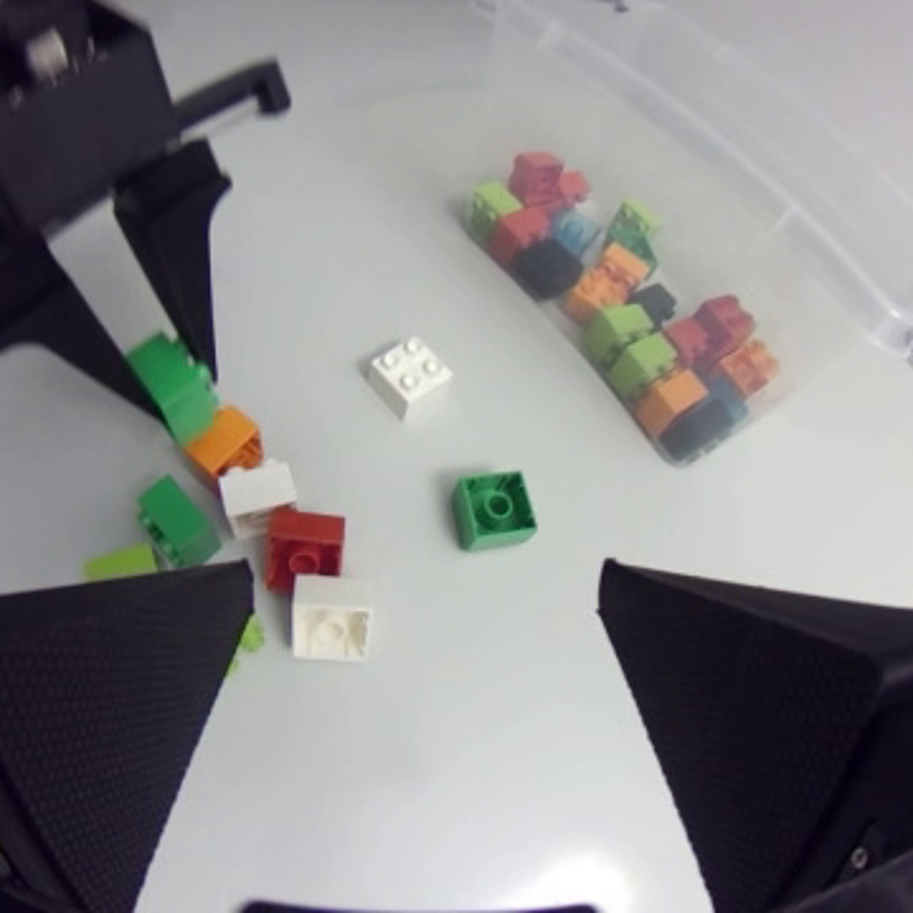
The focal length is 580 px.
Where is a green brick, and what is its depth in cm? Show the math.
Location: (493, 511)
Endpoints: (454, 516), (529, 505)
Apparent size = sqrt((529 - 454)^2 + (516 - 505)^2) = 76 px
Physical size ≈ 3.8 cm
Distance = focal length * physical size / apparent size = 580 * 3.8 / 76 = 29.0 cm
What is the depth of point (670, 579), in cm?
8.0
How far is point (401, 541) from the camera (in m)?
0.272
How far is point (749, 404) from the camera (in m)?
0.255
